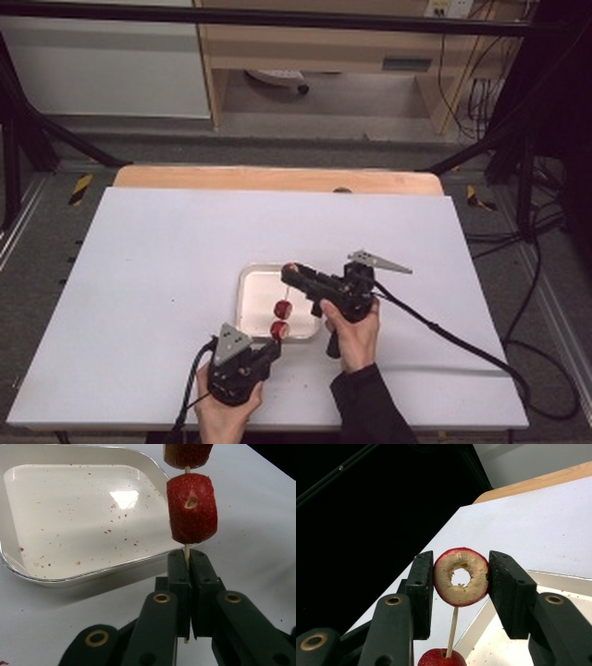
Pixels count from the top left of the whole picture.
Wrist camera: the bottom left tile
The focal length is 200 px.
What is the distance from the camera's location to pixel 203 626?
7.5 cm

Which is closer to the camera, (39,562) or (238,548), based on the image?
(39,562)

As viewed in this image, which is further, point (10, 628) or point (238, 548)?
point (238, 548)

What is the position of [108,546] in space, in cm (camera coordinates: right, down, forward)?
(-2.9, -0.7, 15.5)

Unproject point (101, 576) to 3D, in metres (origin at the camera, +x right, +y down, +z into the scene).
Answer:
(-0.030, 0.014, 0.133)

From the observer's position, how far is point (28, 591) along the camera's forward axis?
12.3cm

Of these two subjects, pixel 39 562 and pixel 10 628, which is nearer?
pixel 10 628

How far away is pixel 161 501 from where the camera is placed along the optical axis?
0.685 feet

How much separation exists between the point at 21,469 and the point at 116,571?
5.40 inches

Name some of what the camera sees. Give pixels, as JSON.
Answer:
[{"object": "thin wooden skewer", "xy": [187, 551]}]

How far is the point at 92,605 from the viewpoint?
0.13 meters

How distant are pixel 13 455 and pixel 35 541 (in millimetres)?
95

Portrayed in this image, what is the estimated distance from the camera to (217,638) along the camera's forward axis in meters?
0.07

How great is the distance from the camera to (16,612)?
0.376 feet

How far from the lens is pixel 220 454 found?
357mm

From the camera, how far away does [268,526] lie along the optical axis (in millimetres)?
240

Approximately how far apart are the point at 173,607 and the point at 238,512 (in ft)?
0.71

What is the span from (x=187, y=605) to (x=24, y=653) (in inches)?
3.36
